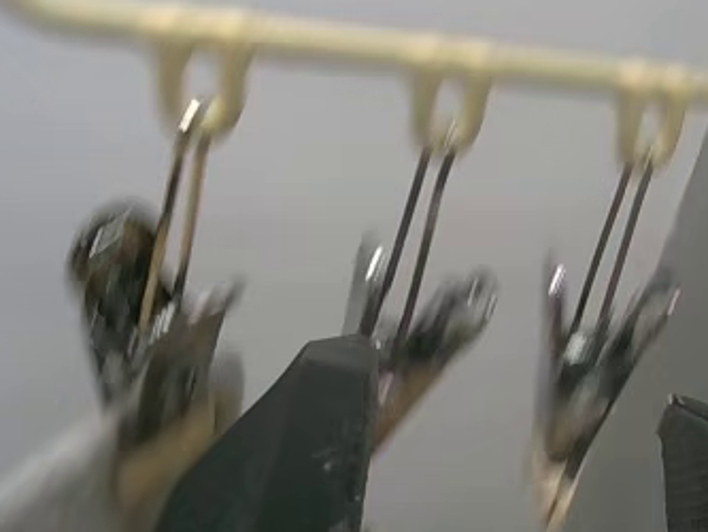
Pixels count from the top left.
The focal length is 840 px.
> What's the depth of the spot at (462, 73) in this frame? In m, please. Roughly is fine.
About 0.20 m from the camera.
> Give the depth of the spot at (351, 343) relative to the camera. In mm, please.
It's roughly 95 mm from the lens.
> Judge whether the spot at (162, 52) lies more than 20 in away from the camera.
no
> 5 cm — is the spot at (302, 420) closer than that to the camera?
no
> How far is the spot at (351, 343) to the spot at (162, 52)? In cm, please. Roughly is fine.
11 cm
